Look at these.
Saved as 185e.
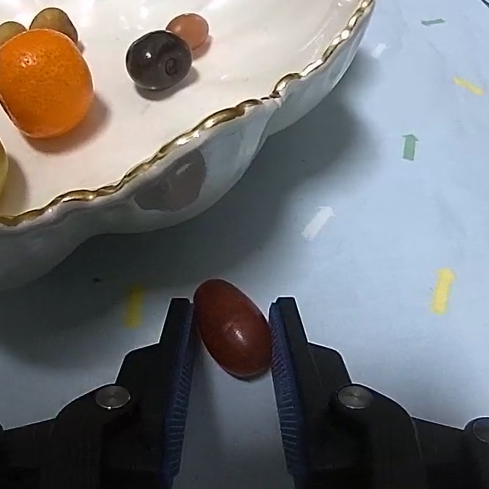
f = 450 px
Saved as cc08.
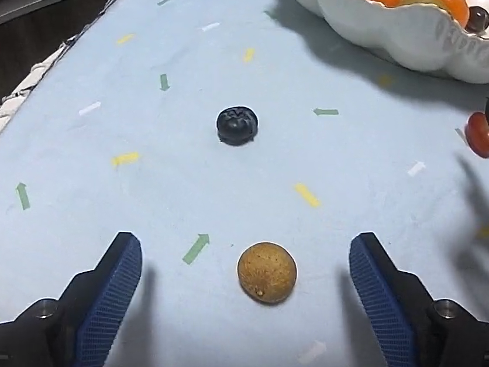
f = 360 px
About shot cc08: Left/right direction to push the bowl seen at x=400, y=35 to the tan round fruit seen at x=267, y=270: left.
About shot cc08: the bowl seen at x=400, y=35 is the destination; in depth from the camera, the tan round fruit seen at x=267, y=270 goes farther
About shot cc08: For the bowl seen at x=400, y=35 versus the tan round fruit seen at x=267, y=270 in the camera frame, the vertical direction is up.
